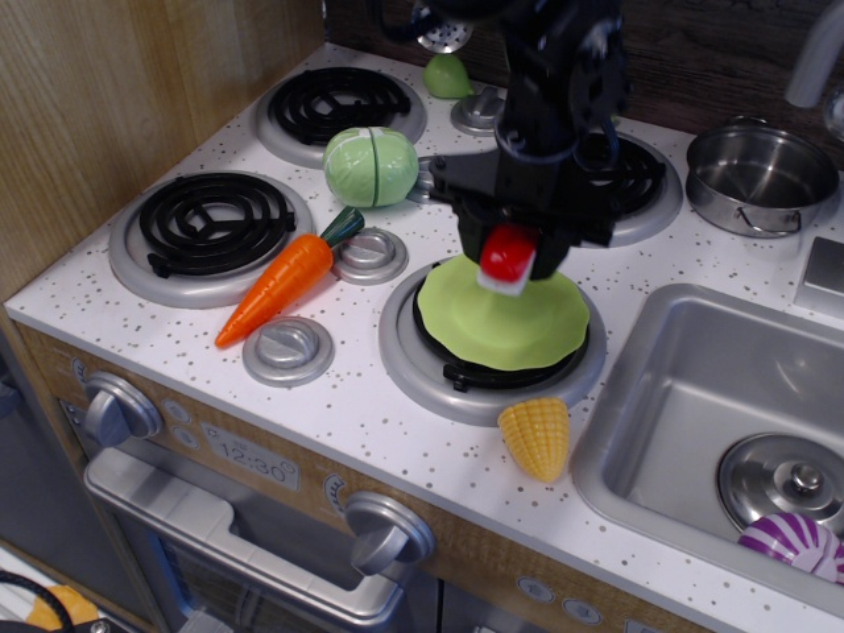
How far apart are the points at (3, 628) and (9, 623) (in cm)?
0.2
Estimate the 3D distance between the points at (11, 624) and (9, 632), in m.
0.003
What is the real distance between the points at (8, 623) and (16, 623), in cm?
0.3
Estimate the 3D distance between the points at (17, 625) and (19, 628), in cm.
0.1
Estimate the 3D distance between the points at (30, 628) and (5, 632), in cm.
0.8
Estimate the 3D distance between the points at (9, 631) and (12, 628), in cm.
0.1
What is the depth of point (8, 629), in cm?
26.2
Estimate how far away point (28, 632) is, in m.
0.261
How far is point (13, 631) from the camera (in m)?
0.261
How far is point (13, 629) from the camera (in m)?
0.262
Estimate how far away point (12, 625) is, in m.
0.263
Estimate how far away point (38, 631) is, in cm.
26.1
